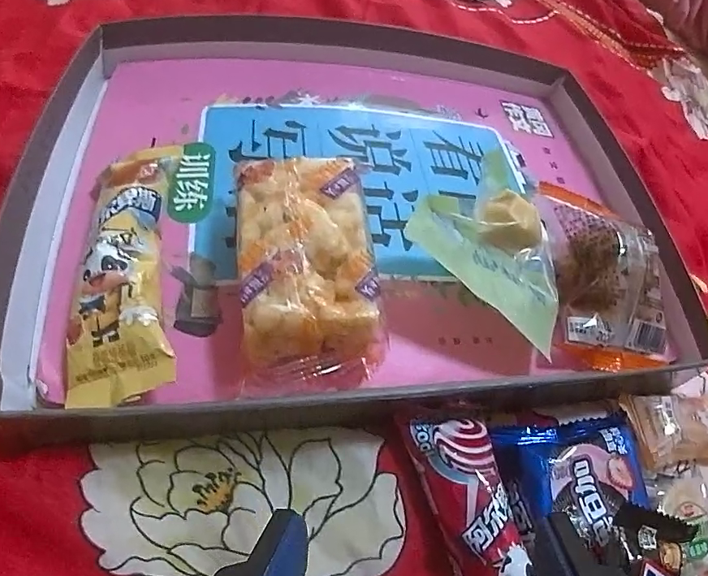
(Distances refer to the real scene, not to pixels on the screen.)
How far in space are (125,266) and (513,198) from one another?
0.155 metres

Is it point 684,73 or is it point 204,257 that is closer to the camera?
point 204,257

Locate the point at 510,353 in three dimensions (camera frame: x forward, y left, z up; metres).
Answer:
(0.198, -0.064, -0.026)

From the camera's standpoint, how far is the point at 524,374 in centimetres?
19.3

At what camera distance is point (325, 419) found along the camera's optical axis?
156mm

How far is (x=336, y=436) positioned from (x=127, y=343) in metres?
0.075

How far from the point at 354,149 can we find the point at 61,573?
0.219 m

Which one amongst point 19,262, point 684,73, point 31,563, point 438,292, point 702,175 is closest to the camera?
point 31,563

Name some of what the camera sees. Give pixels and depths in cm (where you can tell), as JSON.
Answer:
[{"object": "red milk-candy stick", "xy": [502, 551], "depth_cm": 13.3}, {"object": "yellow cartoon packet", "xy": [116, 291], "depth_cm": 14.7}, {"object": "puffed-rice bar", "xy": [307, 266], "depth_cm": 16.4}, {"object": "clear cookie packet", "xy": [607, 275]}, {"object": "shallow box tray", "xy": [31, 226], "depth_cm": 17.4}, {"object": "green packet", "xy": [501, 259], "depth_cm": 20.5}]

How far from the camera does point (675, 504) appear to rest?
158 millimetres

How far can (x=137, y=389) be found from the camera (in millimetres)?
138

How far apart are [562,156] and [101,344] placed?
0.273 meters

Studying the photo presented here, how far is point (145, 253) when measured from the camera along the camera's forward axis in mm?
163

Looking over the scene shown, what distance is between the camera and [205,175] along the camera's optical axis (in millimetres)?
219

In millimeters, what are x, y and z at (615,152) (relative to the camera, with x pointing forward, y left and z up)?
(269, -153, 90)

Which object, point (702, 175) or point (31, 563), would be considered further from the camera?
point (702, 175)

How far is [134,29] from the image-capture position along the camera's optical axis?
0.793ft

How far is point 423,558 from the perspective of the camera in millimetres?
148
